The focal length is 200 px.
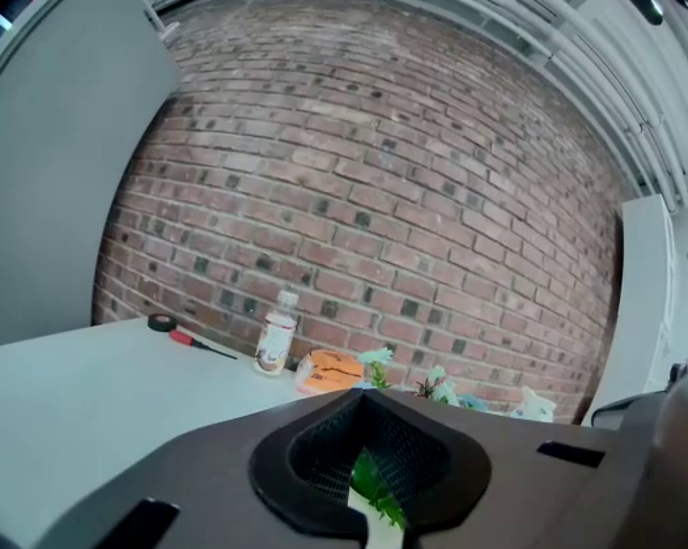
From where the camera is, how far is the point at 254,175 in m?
0.48

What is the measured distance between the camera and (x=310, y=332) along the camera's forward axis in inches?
18.33

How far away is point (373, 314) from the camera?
1.546 feet

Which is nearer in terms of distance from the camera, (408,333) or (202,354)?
(202,354)

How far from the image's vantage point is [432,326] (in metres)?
0.47

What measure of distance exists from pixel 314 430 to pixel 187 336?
1.515ft

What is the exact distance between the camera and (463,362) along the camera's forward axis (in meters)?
0.47

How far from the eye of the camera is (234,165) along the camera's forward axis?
1.568ft

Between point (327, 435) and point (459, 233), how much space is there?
0.56m

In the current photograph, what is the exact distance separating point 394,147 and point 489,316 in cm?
55.0

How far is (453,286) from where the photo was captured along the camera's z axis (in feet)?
1.57

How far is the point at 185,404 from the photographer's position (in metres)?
0.21

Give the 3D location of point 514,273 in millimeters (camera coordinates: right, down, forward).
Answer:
(517, -13, 484)

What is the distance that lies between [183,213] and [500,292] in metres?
0.93

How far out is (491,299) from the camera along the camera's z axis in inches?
18.87

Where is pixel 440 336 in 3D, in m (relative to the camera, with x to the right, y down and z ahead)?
(0.254, 0.162, 0.472)

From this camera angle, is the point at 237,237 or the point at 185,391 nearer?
the point at 185,391

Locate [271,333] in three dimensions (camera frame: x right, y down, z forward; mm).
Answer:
(-142, 114, 363)

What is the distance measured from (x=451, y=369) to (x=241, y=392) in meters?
0.52

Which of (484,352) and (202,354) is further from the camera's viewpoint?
(484,352)

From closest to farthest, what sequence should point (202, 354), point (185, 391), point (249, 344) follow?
point (185, 391) < point (202, 354) < point (249, 344)

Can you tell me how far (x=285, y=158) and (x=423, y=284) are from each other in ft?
1.58

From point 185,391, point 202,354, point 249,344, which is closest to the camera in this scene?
point 185,391
